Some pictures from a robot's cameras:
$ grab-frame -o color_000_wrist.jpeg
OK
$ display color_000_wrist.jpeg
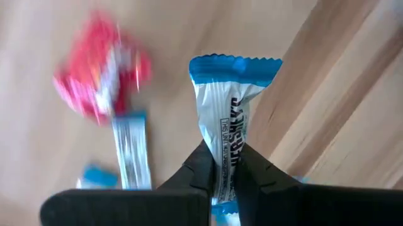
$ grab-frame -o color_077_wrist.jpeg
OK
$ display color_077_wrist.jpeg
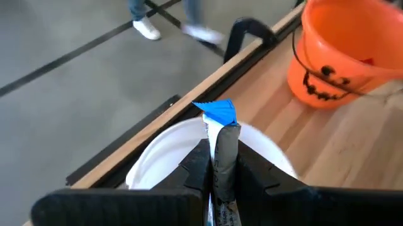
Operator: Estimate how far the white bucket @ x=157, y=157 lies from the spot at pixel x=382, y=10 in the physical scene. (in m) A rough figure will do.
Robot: 0.39
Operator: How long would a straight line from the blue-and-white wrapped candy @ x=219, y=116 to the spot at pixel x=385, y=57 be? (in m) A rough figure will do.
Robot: 0.37
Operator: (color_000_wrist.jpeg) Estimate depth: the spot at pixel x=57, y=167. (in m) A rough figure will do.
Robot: 0.21
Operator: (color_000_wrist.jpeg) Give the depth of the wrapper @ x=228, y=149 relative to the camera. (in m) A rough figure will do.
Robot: 0.09
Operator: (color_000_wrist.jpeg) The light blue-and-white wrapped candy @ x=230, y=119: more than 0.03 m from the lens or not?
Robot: yes
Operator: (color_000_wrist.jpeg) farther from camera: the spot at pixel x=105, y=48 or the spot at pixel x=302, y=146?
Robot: spot at pixel x=302, y=146
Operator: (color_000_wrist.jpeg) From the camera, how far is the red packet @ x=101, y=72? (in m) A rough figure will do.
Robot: 0.17
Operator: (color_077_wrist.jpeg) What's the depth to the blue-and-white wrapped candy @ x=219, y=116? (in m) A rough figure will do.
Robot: 0.09
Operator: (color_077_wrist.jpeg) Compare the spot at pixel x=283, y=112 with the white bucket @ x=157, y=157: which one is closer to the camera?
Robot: white bucket @ x=157, y=157
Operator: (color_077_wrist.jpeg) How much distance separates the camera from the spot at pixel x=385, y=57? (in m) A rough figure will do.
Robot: 0.32
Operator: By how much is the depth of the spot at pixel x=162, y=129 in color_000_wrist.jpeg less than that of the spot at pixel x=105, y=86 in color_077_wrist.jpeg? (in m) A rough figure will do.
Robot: 1.22
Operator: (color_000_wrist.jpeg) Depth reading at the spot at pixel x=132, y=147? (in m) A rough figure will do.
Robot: 0.20
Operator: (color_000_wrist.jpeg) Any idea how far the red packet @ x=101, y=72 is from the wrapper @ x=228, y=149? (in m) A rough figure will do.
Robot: 0.14
